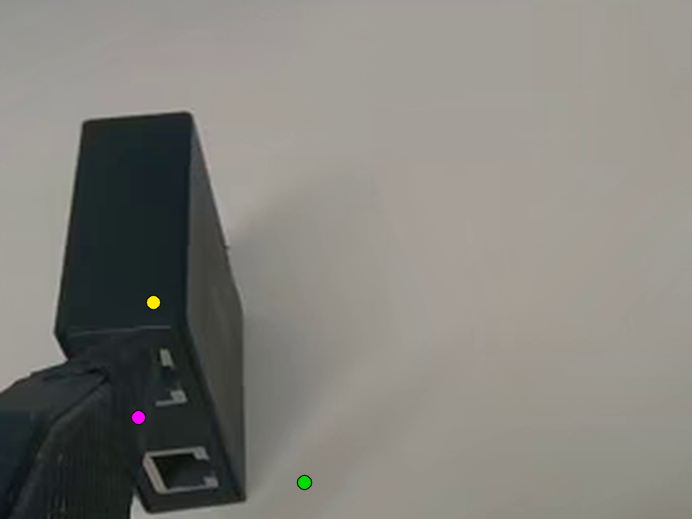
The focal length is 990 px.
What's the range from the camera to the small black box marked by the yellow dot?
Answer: About 14.5 cm.
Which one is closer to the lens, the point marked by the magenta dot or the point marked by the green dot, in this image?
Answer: The point marked by the magenta dot.
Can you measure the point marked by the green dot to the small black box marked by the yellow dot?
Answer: About 4.8 cm.
